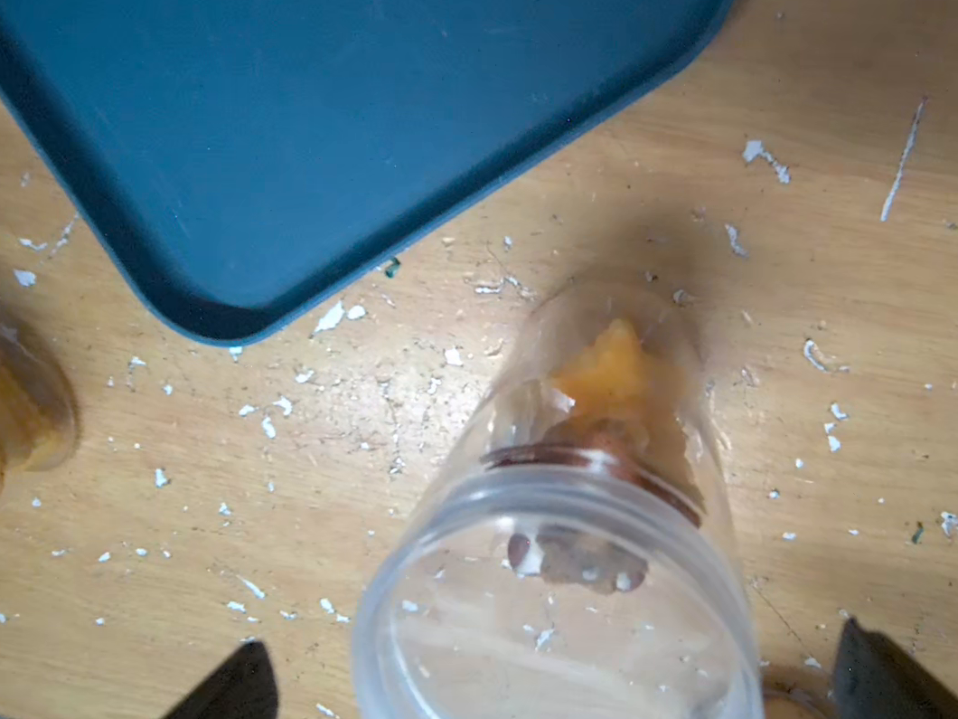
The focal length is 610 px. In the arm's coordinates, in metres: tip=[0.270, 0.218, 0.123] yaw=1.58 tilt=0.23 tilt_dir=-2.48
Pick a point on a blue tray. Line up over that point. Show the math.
Blue tray: at (295, 7)
Spot straight below the gripper: (602, 384)
Gap right in the picture ≈ -0.096 m
Gap up in the picture ≈ 0.110 m
Picture right, in the arm's axes = (cos(yaw), sin(yaw)) = (cos(1.58), sin(1.58)) = (-0.009, 1.000)
Picture up, in the arm's axes = (-sin(yaw), cos(yaw)) = (-1.000, -0.009)
Move = gap right × picture right + gap up × picture up = -0.096 × (-0.009, 1.000) + 0.110 × (-1.000, -0.009) = (-0.109, -0.097) m
Target = tip + move = (0.270, 0.218) + (-0.109, -0.097) = (0.161, 0.121) m
Length of the move = √((-0.109)² + (-0.097)²) = 0.146 m
Lined up before moving (within 0.02 m)? 0.146 ≥ 0.02, so no
